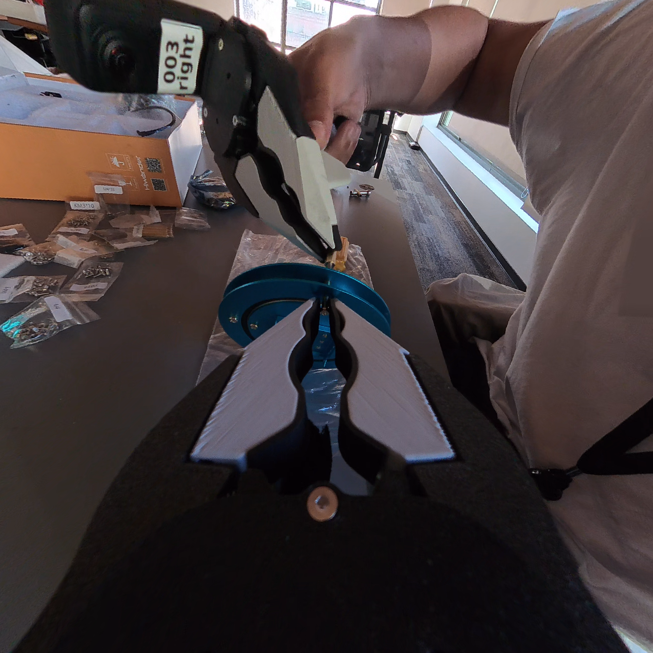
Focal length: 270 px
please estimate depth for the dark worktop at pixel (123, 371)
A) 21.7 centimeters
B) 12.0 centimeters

A

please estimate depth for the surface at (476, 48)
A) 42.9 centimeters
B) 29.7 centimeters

B

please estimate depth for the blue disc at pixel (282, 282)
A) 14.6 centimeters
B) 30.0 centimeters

A

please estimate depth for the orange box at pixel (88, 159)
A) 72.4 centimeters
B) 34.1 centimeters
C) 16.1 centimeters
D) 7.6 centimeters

B

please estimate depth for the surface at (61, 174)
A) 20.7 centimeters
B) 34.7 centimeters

B

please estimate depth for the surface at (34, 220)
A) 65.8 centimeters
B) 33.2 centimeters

B

